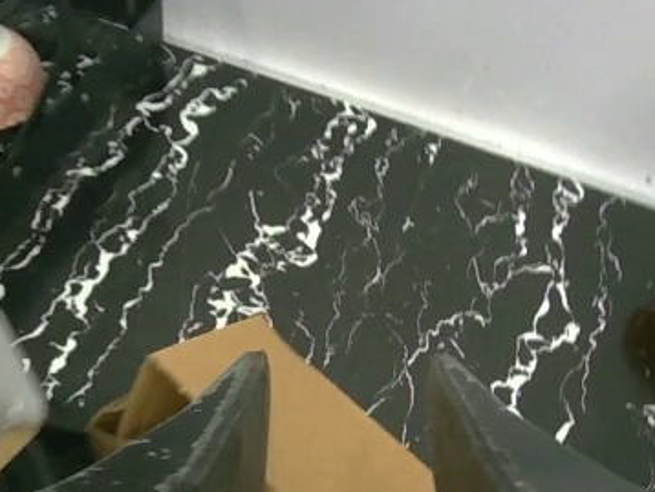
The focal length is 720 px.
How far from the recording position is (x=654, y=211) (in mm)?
661

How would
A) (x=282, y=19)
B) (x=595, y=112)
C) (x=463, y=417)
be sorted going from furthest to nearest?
(x=282, y=19), (x=595, y=112), (x=463, y=417)

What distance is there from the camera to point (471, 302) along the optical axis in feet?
1.830

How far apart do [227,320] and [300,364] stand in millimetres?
269

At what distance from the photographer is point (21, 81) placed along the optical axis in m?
0.580

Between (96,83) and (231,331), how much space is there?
40.1 cm

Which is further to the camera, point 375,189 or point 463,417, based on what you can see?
point 375,189

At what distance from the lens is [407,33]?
2.201 ft

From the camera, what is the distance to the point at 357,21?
67.9cm

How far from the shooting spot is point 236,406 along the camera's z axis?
11.2 centimetres

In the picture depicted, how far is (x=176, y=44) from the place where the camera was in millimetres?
736

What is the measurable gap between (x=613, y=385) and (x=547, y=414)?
0.064 m

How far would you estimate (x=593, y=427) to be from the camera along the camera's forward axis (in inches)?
19.48

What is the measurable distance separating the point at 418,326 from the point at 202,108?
0.973 feet

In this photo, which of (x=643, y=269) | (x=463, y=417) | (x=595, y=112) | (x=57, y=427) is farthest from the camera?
(x=595, y=112)

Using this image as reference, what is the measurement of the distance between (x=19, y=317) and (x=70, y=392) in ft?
0.239

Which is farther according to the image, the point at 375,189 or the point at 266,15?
the point at 266,15

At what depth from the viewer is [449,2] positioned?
635mm

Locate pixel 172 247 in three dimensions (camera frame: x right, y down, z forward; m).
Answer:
(-0.119, 0.002, 0.558)

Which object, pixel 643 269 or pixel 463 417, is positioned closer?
pixel 463 417

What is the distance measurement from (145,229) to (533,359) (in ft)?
1.030

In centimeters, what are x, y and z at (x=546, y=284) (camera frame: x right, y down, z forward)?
(18.0, 3.2, 58.1)

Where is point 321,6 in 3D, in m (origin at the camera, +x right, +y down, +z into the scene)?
(-0.006, -0.224, 0.682)
